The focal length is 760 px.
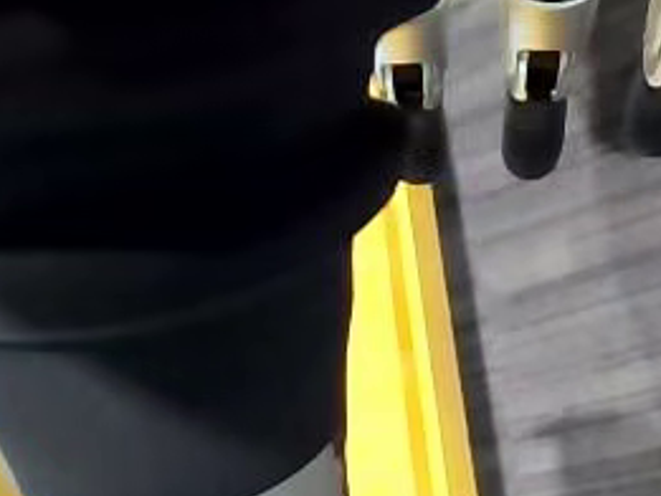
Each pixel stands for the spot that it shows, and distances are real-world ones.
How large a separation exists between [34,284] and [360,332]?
459 mm

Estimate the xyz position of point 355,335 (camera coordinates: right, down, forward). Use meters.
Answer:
(0.018, 0.058, 0.509)

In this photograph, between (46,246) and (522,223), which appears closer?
(46,246)

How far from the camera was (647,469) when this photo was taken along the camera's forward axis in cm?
56.8

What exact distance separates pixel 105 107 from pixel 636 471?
0.61 m

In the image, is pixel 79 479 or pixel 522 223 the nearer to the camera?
pixel 79 479

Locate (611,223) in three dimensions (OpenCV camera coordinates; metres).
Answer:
(0.243, -0.021, 0.648)

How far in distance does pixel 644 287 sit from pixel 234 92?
2.037 feet

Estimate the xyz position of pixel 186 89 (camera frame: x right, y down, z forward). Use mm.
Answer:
(-9, -10, 53)

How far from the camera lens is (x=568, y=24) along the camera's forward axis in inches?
5.98

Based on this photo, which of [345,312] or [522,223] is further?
[522,223]

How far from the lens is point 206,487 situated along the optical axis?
2.41 inches

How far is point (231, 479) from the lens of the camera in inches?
2.44

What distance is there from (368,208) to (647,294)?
1.981ft

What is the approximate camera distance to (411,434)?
46.9 cm

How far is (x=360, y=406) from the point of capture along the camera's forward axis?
1.612 feet

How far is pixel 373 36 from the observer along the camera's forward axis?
0.212 feet

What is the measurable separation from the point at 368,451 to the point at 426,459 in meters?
0.04

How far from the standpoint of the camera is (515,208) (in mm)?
704

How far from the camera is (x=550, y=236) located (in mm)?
676
